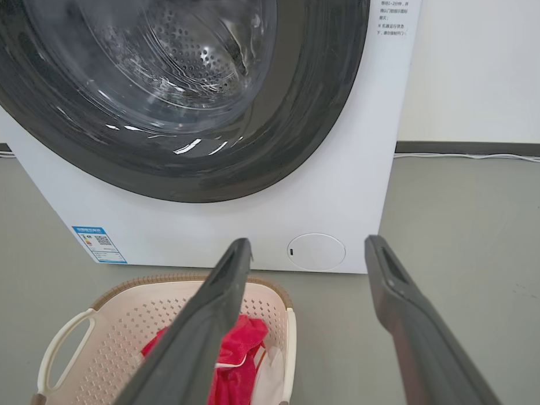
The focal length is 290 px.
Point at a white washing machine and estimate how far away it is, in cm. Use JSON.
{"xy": [194, 105], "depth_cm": 40.5}
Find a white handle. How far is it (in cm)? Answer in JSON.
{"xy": [47, 389], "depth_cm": 32.9}
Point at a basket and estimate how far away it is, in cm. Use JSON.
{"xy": [137, 308], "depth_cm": 47.2}
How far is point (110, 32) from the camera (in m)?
0.369
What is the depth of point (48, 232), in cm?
76.7
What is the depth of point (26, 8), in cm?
32.7
